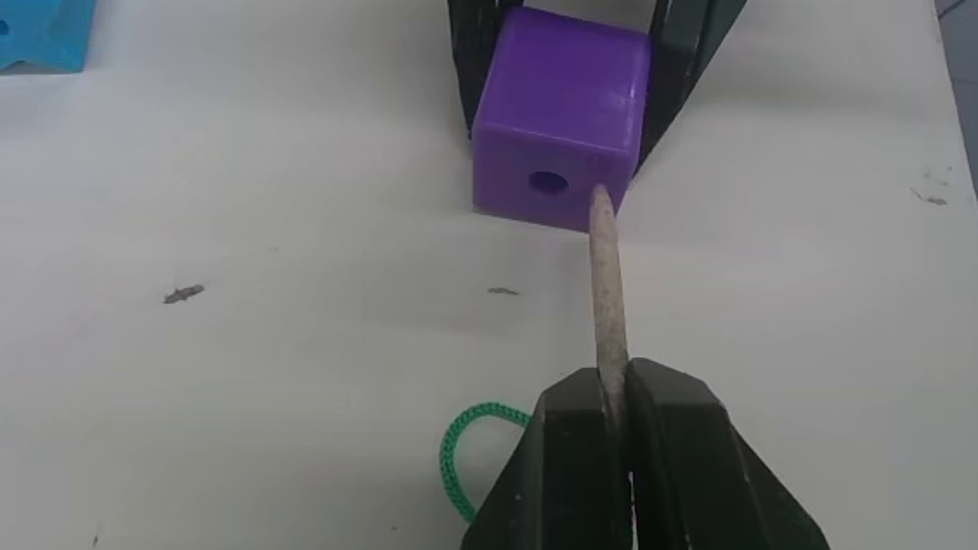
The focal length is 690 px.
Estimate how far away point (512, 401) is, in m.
0.126
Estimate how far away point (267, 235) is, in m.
0.136
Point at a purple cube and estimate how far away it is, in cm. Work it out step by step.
Location: (560, 110)
Edge pixels: (538, 222), (582, 21)
Size in the image = sqrt((582 - 538)**2 + (222 - 21)**2) = 206 px
Real size ~ 3.8 cm
Depth = focal length * real size / size in the image = 690 * 3.8 / 206 = 12.7 cm
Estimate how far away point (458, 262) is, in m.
0.137
